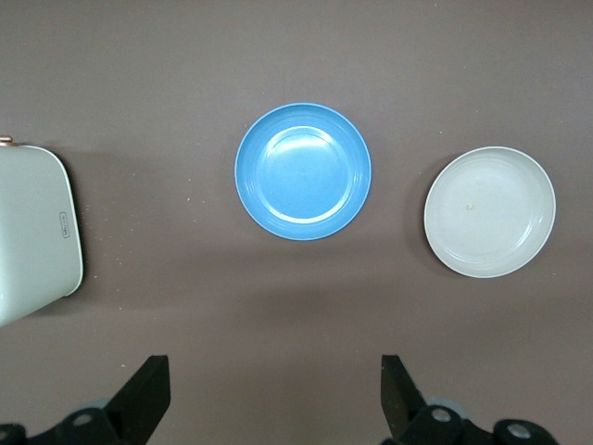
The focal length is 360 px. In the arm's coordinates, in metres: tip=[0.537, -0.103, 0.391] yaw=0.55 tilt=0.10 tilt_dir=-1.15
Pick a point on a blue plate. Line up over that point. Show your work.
Blue plate: pixel (303, 159)
Where the gripper would land: (296, 218)
Offset right in the image ≈ 0.012 m
Offset up in the image ≈ 0.087 m
Image right, in the arm's axes = (cos(yaw), sin(yaw)) = (cos(0.55), sin(0.55)) = (0.853, 0.523)
Image up, in the arm's axes = (-sin(yaw), cos(yaw)) = (-0.523, 0.853)
Move = offset right × image right + offset up × image up = 0.012 × (0.853, 0.523) + 0.087 × (-0.523, 0.853) = (-0.035, 0.080) m
New position = tip + move = (0.537, -0.103) + (-0.035, 0.080) = (0.502, -0.023) m
Length of the move = √((-0.035)² + 0.080²) = 0.087 m
Lined up before the move (within 0.02 m)? 0.087 ≥ 0.02, so no
